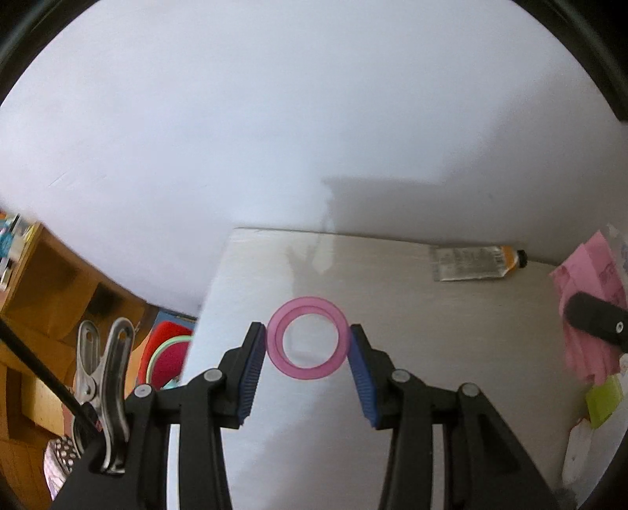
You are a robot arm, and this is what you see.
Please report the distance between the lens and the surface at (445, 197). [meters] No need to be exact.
0.17 m
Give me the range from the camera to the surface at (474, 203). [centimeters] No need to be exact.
17 cm
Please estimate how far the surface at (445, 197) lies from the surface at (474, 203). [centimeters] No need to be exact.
3 cm
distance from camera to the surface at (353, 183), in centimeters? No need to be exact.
19 cm
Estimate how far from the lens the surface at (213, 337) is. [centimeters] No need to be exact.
18 cm
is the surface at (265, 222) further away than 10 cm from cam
yep
